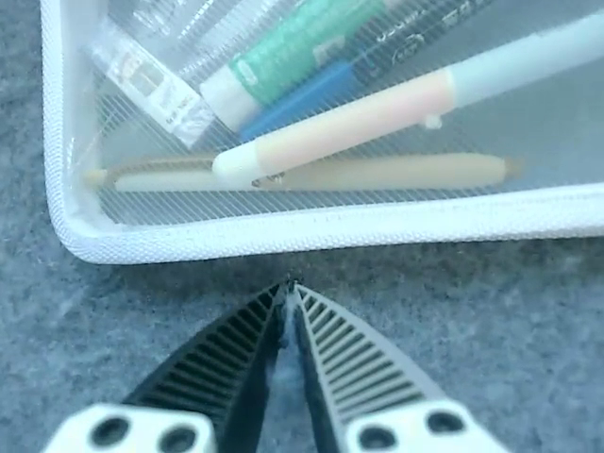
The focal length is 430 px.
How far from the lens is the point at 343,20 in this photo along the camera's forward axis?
137 millimetres

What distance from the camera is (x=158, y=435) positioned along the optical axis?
0.233 ft

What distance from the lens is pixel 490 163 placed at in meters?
0.127

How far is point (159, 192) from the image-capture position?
151mm

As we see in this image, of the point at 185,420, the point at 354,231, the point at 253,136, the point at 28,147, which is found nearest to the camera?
the point at 185,420

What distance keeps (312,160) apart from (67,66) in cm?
9.9

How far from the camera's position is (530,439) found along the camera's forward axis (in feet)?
0.388

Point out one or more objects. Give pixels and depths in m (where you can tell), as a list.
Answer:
- pink-and-pale-blue pen (377, 117): 0.128 m
- clear-wrapped stick (152, 85)
- blue pen (311, 99): 0.141 m
- cream pencil (359, 172): 0.135 m
- green-and-white marker (293, 57)

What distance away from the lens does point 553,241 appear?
122mm

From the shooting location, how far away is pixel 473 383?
0.404 feet

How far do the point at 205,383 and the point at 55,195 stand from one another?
0.100 m

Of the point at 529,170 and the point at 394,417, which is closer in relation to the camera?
the point at 394,417

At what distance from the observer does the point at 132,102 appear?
0.158 meters

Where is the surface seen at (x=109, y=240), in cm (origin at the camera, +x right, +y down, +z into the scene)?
(-6.3, 0.4, 14.0)

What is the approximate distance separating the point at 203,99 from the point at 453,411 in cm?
12.3

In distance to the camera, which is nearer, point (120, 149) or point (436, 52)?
point (436, 52)

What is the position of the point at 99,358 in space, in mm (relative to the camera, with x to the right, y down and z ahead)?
(-72, 47, 152)

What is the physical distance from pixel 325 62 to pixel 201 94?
1.76 inches
